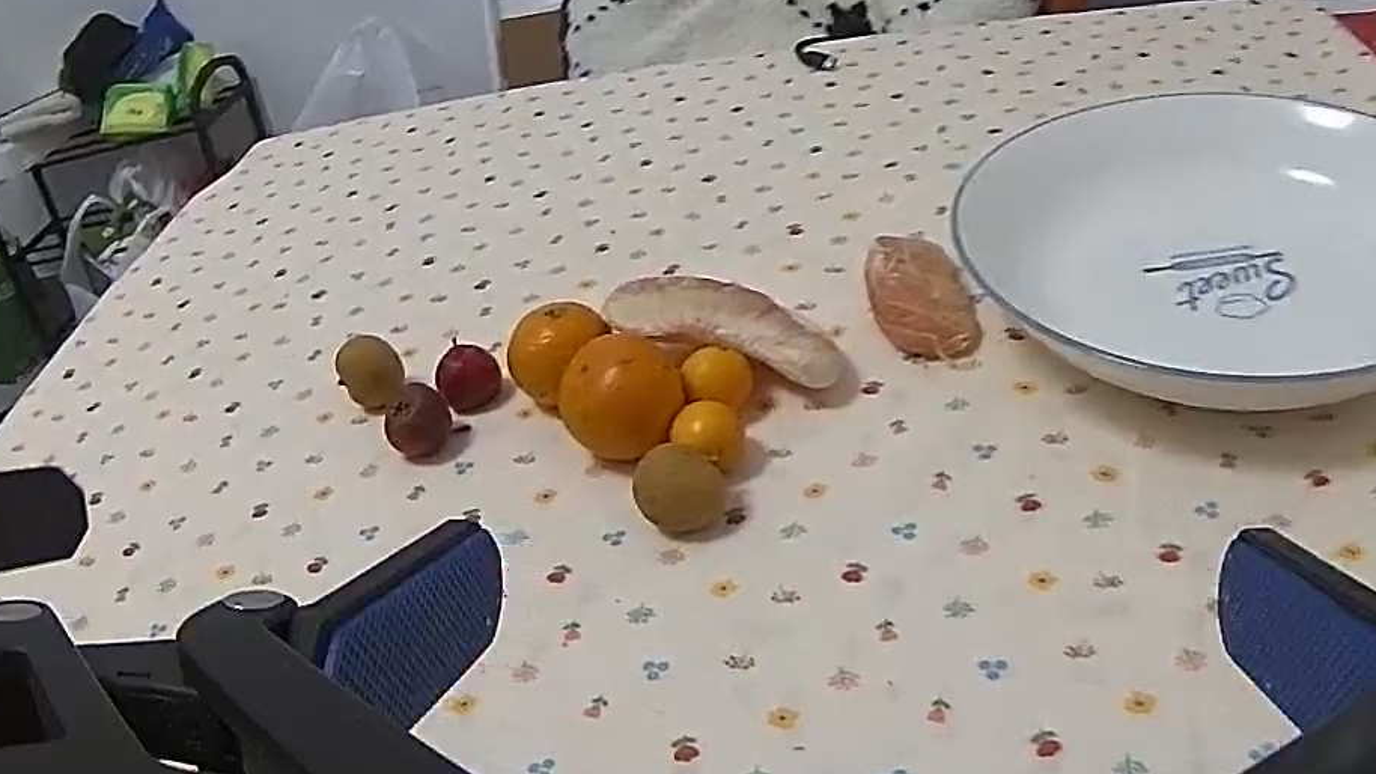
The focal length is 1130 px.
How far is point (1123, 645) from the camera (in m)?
0.271
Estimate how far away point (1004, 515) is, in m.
0.319
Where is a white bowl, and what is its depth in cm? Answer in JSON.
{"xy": [1227, 252], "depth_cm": 41.5}
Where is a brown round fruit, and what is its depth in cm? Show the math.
Location: (675, 482)
Opposite edges: (645, 456), (715, 525)
Size in the image = √((715 − 645)² + (525 − 456)²) = 98 px
Actual size ≈ 2.9 cm
Depth = focal length × actual size / size in the image = 1130 × 2.9 / 98 = 33.4 cm
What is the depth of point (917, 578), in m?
0.301
